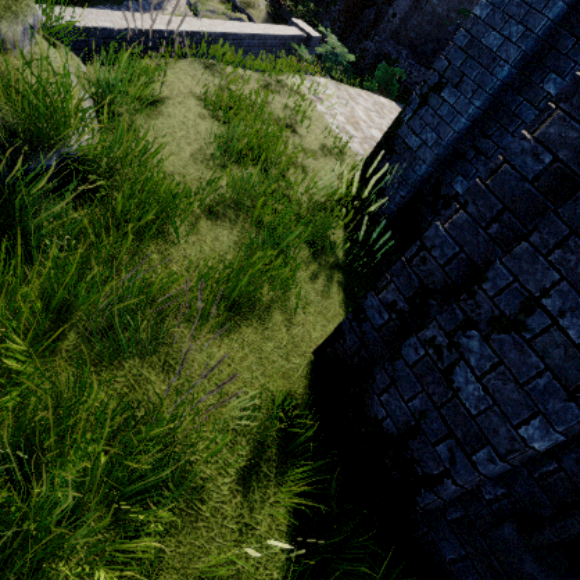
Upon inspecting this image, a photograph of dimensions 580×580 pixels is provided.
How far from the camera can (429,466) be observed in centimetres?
300

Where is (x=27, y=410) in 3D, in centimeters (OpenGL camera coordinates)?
(-156, -71, -259)

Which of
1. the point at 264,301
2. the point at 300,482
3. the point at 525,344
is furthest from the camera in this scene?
the point at 264,301

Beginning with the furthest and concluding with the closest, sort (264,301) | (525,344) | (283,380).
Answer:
(264,301) > (283,380) > (525,344)

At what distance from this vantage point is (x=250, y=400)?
129 inches

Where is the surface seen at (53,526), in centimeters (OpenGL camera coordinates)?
(-116, -116, -213)

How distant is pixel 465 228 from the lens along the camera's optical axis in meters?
3.01

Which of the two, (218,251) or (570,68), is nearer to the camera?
(218,251)

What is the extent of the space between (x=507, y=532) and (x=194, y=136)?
5.50 metres

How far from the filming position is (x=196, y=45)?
31.7 ft

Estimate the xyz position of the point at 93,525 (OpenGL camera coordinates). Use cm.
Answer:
(-107, -128, -236)

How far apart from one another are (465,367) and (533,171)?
49.1 inches

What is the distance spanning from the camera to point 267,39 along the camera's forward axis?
12.6 m

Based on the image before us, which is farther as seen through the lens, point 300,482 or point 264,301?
point 264,301

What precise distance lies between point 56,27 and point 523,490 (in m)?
6.56

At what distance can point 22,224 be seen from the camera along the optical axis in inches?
132

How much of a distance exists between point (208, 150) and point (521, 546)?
5.32m

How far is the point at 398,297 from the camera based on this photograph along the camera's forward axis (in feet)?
11.2

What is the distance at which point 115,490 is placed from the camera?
8.13 ft

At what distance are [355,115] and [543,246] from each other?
9484mm

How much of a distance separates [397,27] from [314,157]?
56.1 feet

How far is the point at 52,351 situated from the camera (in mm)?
2911

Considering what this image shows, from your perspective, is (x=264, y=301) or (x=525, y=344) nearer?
(x=525, y=344)
